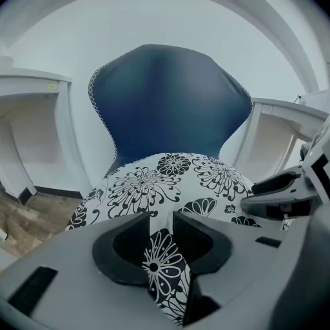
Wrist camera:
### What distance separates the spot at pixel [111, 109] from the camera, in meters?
0.210 meters.

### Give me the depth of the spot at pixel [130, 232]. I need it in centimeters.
7.3 centimeters.

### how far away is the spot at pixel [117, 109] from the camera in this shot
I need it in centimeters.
21.4 centimeters.

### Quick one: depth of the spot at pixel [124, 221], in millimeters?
81 millimeters.

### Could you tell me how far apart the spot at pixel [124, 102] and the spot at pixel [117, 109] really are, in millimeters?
24 millimeters.

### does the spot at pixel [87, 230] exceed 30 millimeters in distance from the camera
Yes.

